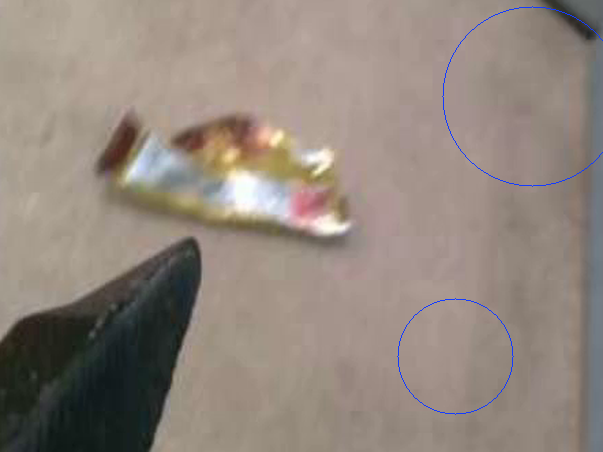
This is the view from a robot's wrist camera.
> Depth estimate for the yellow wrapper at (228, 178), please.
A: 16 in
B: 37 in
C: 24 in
C
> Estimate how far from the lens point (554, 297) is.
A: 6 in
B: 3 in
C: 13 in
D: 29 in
D
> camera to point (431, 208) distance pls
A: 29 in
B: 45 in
A
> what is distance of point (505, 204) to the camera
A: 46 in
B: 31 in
B
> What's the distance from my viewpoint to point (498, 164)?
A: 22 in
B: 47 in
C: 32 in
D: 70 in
C
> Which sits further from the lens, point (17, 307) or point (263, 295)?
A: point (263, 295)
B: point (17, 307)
A
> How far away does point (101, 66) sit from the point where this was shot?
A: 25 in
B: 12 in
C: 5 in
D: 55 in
A
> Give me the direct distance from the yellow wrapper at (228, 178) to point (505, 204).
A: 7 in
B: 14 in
B
